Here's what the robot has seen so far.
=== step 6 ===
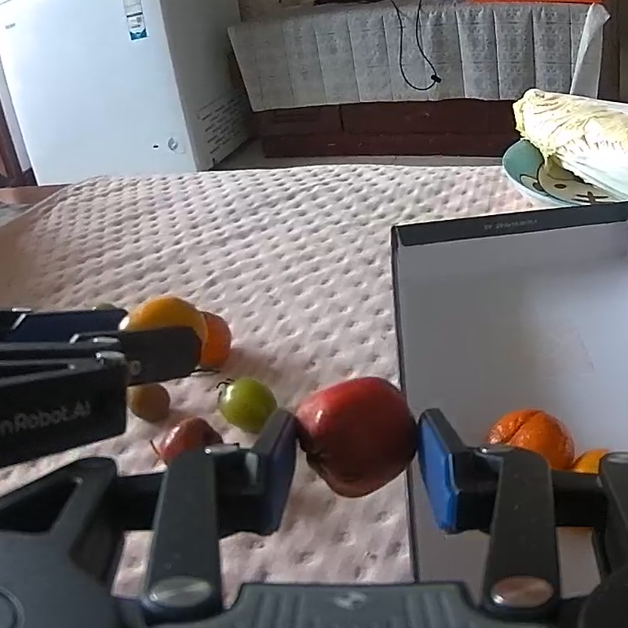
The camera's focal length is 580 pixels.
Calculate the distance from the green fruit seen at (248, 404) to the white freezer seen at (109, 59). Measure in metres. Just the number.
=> 1.878
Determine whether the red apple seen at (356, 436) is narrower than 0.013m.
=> no
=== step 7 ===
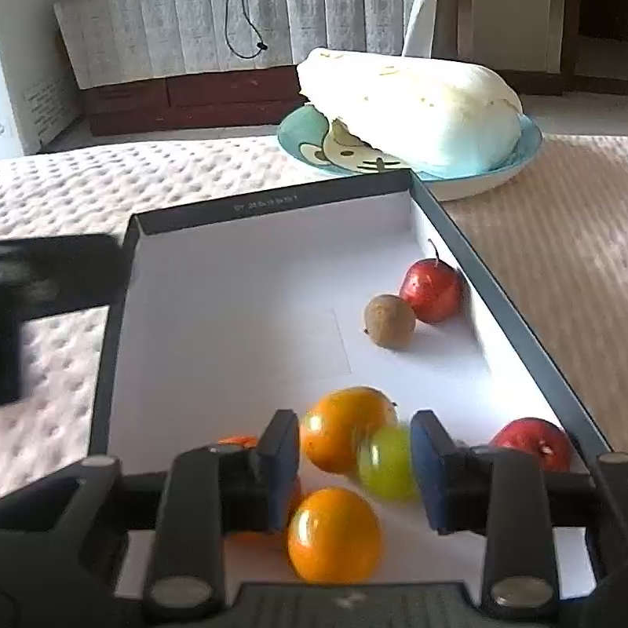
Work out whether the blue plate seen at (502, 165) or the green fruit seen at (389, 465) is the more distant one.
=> blue plate
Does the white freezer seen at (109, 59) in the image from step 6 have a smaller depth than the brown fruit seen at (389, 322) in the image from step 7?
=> no
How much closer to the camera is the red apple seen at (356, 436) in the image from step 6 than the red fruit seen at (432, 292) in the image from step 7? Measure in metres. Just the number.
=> 0.147
